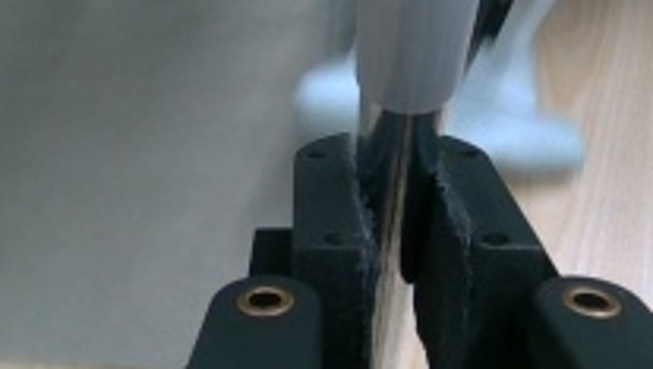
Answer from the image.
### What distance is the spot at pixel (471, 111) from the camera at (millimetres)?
about 253 mm

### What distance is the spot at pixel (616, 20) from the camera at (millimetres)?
about 327 mm

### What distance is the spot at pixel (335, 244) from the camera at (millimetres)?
about 80 mm

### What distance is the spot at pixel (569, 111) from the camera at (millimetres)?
about 293 mm

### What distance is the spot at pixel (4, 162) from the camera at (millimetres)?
about 282 mm

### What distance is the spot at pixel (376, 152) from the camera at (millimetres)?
about 90 mm

